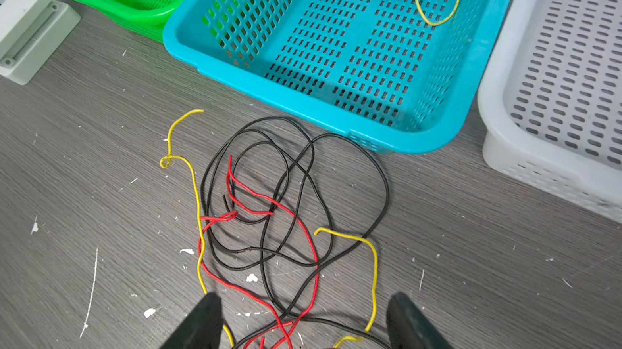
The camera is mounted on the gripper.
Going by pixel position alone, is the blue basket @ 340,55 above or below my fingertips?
above
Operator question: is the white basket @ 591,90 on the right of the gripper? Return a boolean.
true
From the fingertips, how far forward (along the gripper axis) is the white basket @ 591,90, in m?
approximately 0.19m
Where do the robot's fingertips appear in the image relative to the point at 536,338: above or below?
above
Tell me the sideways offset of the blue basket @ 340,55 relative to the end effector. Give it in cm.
right: 3cm
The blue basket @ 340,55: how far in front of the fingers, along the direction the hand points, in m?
approximately 0.27m
